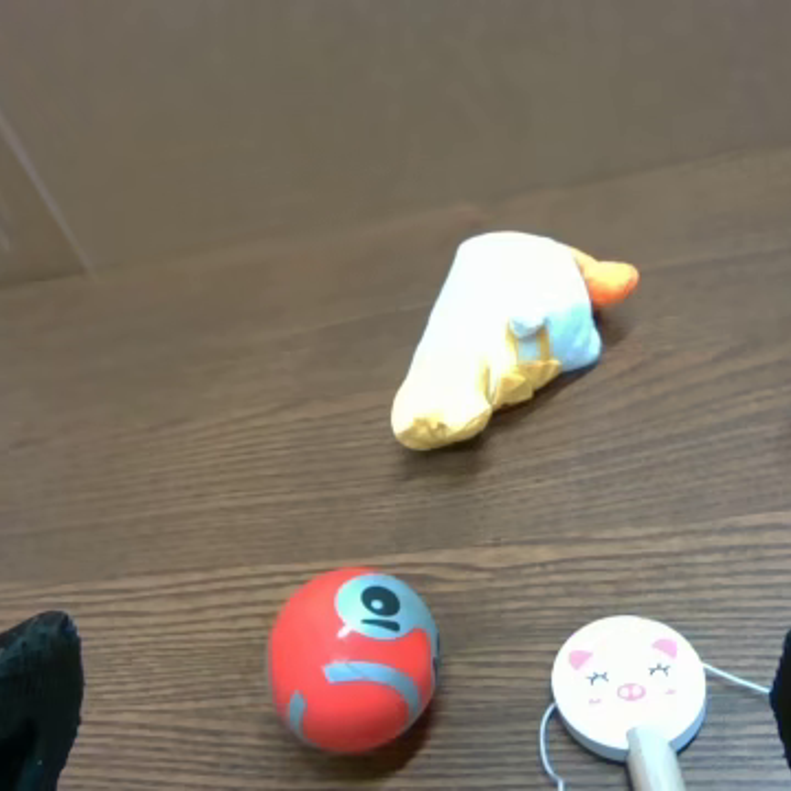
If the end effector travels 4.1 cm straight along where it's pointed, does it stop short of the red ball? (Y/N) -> Y
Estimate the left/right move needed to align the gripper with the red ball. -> 2.4 cm left
